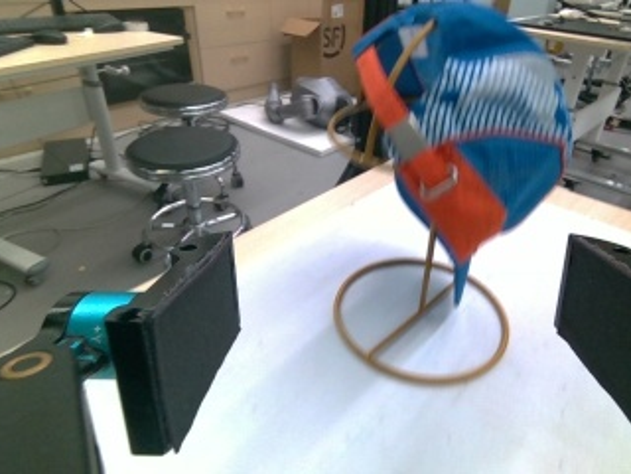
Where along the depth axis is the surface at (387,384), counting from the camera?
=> 0.329 m.
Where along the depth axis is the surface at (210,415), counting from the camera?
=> 0.310 m.
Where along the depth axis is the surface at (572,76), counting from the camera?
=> 1.743 m.
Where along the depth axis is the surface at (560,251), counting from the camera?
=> 0.476 m.
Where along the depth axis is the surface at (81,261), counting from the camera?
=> 1.512 m.
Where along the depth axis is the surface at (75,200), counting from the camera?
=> 1.859 m.
